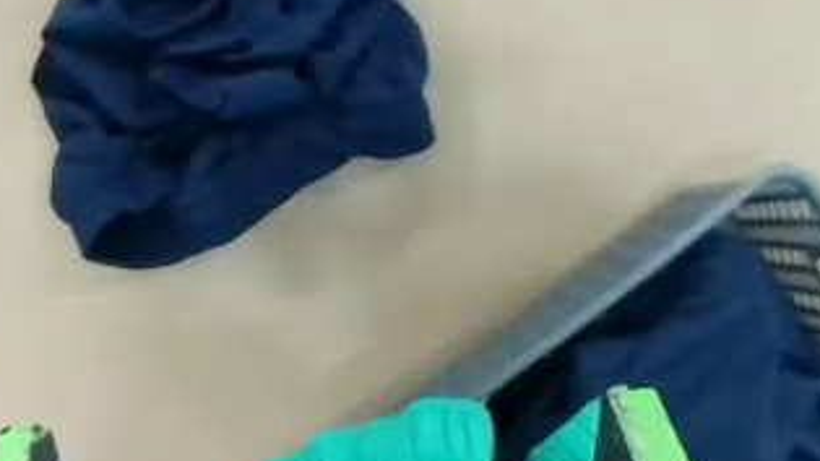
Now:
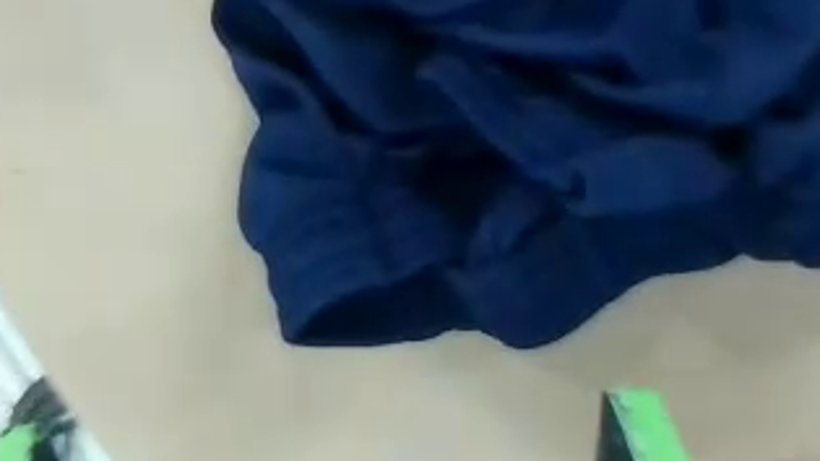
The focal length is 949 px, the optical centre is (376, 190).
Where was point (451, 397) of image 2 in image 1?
[196, 318]
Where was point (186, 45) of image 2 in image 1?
[15, 110]
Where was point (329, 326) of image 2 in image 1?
[110, 251]
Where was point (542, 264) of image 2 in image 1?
[229, 182]
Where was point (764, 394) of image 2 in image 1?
[397, 278]
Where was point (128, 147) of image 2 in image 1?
out of view
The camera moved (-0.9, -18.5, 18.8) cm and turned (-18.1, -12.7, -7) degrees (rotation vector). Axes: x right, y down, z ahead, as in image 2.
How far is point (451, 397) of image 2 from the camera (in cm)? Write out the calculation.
Same point in image 1: (196, 318)
Lens distortion: small
With the camera's turn undone = (196, 318) rotated by (18.1, 12.7, 7) degrees = (413, 5)
Parallax in y = 5 - 397 = -392 px
Pixels from centre = 5 - 190 = -185 px
Depth = (focal length × move down - pixels from centre × move ahead) / parallax = (949 × (-18.5) - (-185) × 18.8) / (-392) = (-17556.5 - (-3478)) / (-392) = -14078.5 / (-392) = 35.9 cm
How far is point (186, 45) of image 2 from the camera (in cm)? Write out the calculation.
Same point in image 1: (15, 110)
Lens distortion: too large to triangulate
Depth by eye ≈ 34.1 cm
